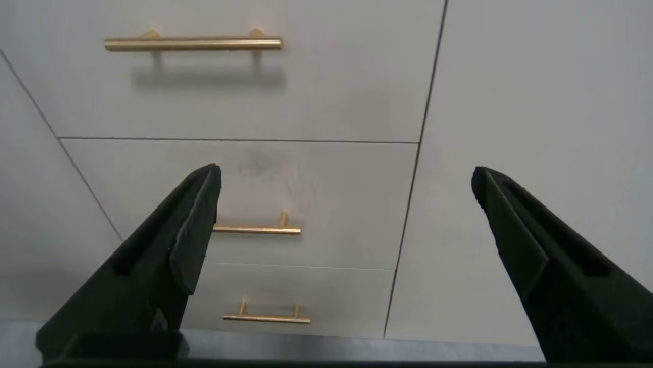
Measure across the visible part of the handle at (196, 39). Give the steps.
True span ≈ 15.1 cm
Edge pixels: (104, 42), (282, 38)
Span in the image = √((282 − 104)² + (42 − 38)²) = 178 px
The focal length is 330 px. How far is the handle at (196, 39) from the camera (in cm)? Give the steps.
Distance = focal length × true span ÷ span in the image = 330 × 15.1 ÷ 178 = 28.0 cm
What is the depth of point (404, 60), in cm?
30.6
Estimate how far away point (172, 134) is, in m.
0.360
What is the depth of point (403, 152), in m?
0.375
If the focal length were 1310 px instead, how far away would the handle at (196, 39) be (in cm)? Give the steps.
Distance = focal length × true span ÷ span in the image = 1310 × 15.1 ÷ 178 = 111.1 cm
